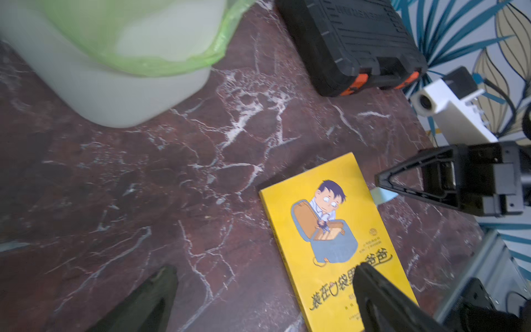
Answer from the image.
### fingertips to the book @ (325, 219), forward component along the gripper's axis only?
Approximately 6.3 inches.

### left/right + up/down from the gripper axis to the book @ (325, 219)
You'd move 3.7 inches right and 4.4 inches down.

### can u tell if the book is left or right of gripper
Right, no doubt.

